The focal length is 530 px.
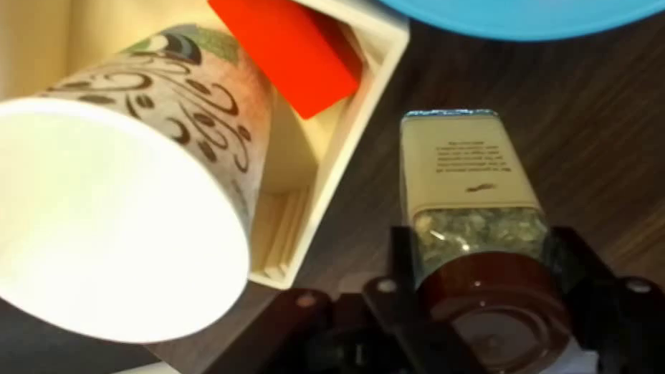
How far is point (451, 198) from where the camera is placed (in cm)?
16.0

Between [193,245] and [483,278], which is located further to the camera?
[193,245]

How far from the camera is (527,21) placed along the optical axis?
16.0 centimetres

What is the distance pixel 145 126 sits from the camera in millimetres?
137

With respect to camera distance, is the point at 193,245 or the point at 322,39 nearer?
the point at 193,245

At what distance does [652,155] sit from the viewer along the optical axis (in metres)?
0.252

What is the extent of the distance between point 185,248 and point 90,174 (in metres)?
0.033

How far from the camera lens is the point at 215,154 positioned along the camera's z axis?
153mm

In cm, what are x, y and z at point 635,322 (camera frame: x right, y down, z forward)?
(5.9, 2.6, 9.7)

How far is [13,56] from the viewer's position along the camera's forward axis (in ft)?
0.663

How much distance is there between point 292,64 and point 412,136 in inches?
2.14

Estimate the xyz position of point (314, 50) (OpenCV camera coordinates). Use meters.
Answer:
(-0.006, -0.052, 0.203)

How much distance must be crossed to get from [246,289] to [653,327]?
0.271 m

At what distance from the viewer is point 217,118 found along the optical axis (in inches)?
6.53

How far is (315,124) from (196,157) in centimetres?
11.4

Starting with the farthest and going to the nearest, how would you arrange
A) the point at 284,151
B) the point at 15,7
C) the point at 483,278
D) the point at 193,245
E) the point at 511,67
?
the point at 284,151, the point at 511,67, the point at 15,7, the point at 193,245, the point at 483,278

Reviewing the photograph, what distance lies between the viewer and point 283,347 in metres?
0.102

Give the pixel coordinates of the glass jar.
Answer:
(468,166)
